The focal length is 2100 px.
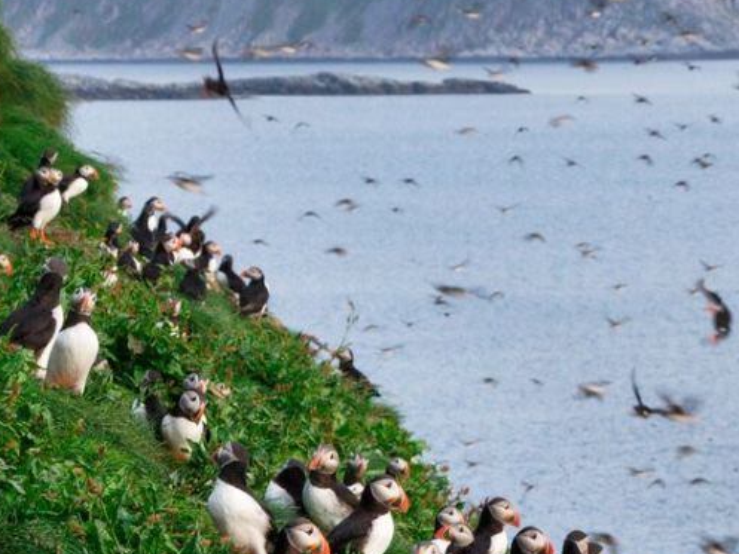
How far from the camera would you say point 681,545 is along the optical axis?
177ft

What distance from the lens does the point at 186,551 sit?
1157 cm

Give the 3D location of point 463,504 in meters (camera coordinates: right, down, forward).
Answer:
(1.18, 2.87, 26.58)

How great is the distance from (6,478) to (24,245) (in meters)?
13.1

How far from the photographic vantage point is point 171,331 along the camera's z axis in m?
22.8

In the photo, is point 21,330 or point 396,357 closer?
point 21,330

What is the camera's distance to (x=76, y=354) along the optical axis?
678 inches

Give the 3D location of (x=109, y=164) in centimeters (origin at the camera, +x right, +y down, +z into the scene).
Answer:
(-502, -221, 4199)

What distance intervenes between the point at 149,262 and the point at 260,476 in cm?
1036

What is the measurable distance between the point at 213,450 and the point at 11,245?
314 inches

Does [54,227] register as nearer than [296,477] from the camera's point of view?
No

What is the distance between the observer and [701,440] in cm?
6902

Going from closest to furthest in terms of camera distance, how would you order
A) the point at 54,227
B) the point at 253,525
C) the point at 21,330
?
the point at 253,525
the point at 21,330
the point at 54,227

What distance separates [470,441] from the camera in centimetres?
6058

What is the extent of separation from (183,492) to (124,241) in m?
15.1

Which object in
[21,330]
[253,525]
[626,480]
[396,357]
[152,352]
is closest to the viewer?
[253,525]

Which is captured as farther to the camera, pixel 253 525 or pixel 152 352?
pixel 152 352

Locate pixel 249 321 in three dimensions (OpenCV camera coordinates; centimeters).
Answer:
(-181, 68, 3258)

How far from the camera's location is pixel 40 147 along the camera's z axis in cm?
3618

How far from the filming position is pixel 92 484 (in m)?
13.2

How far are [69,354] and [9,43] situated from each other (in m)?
21.2

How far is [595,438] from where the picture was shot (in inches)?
2710

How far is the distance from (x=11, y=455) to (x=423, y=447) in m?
14.6
